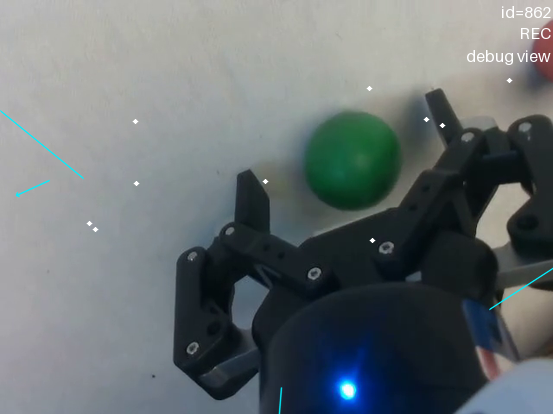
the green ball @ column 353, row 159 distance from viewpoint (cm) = 21.3
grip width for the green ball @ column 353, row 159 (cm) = 4.2
